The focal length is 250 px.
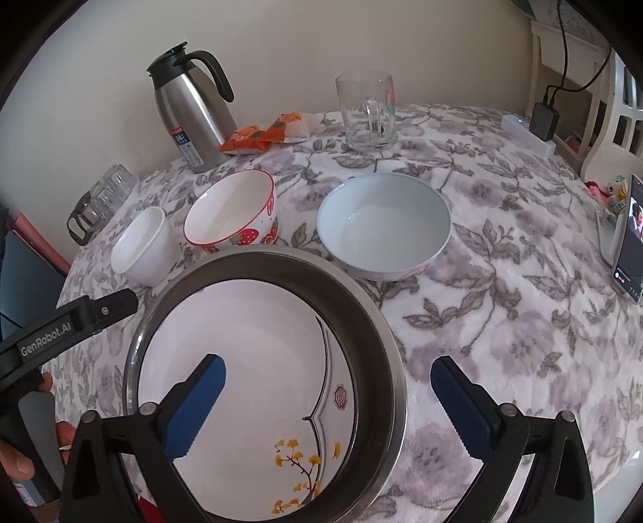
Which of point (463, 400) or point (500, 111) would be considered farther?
point (500, 111)

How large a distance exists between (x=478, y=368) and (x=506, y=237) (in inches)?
5.79

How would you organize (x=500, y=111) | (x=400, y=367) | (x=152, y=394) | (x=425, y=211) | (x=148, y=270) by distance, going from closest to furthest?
(x=400, y=367) < (x=152, y=394) < (x=425, y=211) < (x=148, y=270) < (x=500, y=111)

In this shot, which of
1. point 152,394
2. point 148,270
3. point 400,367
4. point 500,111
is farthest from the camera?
point 500,111

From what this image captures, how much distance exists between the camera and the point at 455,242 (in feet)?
0.74

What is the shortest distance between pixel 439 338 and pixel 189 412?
184 millimetres

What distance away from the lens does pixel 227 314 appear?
0.605 ft

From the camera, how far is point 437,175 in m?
0.27

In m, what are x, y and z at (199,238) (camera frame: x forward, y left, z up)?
(0.254, 0.144, 0.051)

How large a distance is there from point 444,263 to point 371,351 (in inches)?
5.12

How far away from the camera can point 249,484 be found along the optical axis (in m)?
0.12

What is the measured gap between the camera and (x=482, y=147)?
0.962 ft

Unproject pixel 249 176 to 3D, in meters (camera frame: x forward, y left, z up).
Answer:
(0.265, 0.091, 0.127)

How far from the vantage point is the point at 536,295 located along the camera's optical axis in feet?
0.58

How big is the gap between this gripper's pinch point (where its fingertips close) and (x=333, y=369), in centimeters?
2.7

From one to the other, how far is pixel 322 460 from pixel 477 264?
212 mm

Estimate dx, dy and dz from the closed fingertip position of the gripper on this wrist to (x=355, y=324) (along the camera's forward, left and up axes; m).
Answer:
(0.021, -0.017, 0.012)

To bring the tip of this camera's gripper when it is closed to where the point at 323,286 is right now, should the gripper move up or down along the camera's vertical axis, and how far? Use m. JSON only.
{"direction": "up", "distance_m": 0.034}

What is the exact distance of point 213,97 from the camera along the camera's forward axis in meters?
0.32

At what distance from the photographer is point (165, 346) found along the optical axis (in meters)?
0.17

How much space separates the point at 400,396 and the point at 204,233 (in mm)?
268

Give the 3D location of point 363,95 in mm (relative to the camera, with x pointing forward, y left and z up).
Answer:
(249, -48, 244)

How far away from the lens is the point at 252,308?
0.589 feet

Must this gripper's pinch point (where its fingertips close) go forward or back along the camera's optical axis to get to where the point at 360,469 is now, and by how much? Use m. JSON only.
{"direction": "back", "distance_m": 0.022}

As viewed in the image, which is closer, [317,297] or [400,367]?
[400,367]

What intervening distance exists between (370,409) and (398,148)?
34.4 cm
